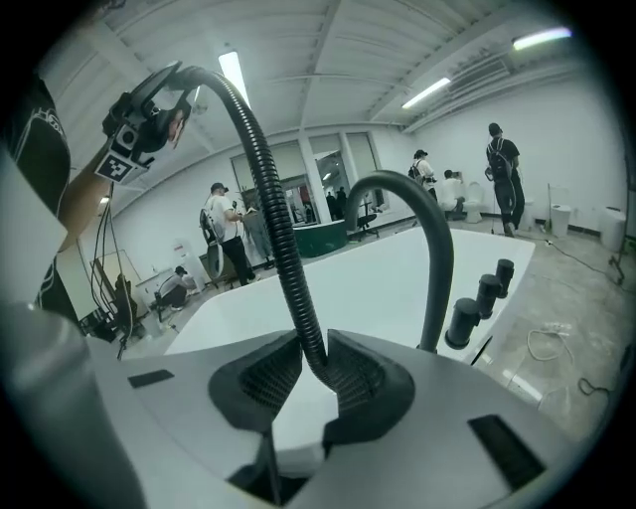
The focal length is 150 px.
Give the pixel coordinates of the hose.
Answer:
(276,219)

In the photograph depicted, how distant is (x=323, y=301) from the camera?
735mm

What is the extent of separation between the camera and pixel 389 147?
307.9 centimetres

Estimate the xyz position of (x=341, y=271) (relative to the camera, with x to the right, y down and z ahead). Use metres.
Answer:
(0.132, 0.085, 0.790)

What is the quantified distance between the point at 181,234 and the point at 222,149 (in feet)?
6.45

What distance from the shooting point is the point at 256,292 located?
70.7 cm

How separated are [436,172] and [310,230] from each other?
3513 mm

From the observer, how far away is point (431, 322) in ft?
0.44

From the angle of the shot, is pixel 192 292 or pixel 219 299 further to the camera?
pixel 192 292

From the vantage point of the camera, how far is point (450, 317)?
630 mm

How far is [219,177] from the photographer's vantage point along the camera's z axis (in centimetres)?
256.3

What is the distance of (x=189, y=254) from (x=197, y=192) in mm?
1320

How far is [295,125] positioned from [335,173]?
1.36 meters

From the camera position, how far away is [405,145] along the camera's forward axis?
123.00 inches

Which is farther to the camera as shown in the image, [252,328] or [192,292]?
[192,292]

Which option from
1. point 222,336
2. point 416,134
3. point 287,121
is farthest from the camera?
point 416,134

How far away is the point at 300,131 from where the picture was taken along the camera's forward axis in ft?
8.57

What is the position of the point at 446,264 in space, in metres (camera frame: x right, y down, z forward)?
(0.119, 0.008, 0.112)
